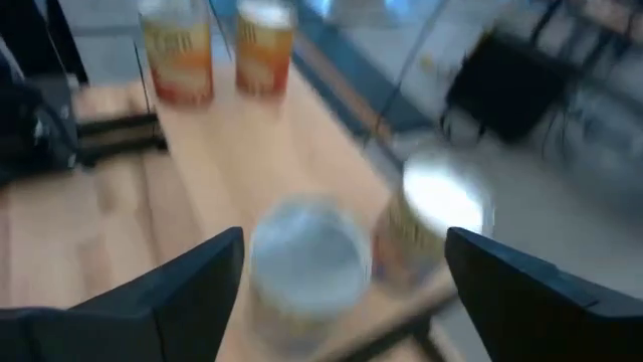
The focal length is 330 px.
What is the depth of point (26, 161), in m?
0.424
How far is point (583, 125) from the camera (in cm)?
234.1
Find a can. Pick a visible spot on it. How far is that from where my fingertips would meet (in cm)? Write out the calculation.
Where the fingertips would meet: at (352, 239), depth ~ 10.9 cm
Can: at (266, 20), depth ~ 33.4 cm
Forward = object depth - fingertip depth = 33.4 - 10.9 = 22.5 cm
Right of the fingertips ~ -6.6 cm
Down from the fingertips ~ -18.6 cm
Total distance = sqrt(forward**2 + right**2 + down**2) = sqrt(22.5**2 + (-6.6)**2 + (-18.6)**2) = 29.9 cm
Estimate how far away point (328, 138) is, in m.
0.386
